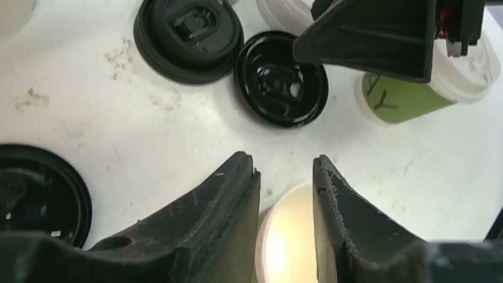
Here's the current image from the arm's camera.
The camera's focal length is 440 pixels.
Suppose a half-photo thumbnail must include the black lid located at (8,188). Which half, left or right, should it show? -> left
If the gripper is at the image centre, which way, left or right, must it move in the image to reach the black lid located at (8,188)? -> left
